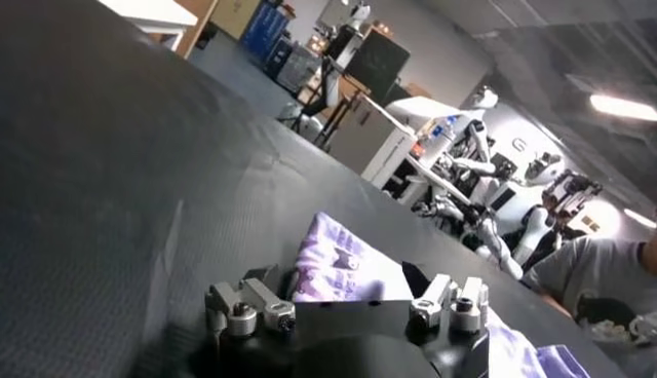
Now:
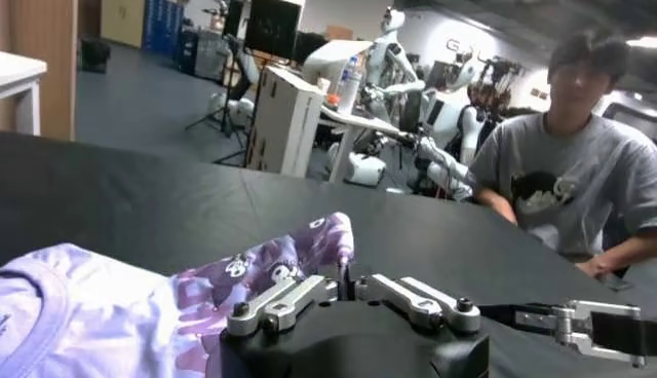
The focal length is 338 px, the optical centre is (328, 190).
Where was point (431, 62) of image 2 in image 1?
[493, 152]
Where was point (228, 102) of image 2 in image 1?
[301, 114]
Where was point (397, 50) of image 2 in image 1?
[480, 128]
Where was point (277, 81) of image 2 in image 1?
[372, 112]
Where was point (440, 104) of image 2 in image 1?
[511, 193]
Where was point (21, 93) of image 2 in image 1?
[168, 35]
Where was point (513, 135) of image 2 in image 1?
[598, 252]
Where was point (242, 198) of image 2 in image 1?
[368, 204]
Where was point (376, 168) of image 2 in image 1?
hidden
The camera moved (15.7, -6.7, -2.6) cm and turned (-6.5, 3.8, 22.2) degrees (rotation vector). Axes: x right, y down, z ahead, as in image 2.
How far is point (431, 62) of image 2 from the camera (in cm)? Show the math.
In image 1: (493, 152)
Lens distortion: small
Corrected for the turn = (493, 152) rotated by (6.5, -3.8, -22.2) degrees = (437, 59)
Disparity in x = 437 - 431 = 6 px, too small to triangulate
Depth by eye: about 655.3 cm
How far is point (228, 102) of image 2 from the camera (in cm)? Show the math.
In image 1: (301, 114)
Lens distortion: small
Corrected for the turn = (301, 114) rotated by (6.5, -3.8, -22.2) degrees = (242, 94)
Disparity in x = 242 - 228 = 14 px
Pixels from centre = 242 - 328 = -86 px
Depth = (focal length * move right - pixels from centre * move ahead) / disparity = (338 * 15.7 - (-86) * (-2.6)) / 14 = (5306.6 - 223.6) / 14 = 5083 / 14 = 363.1 cm
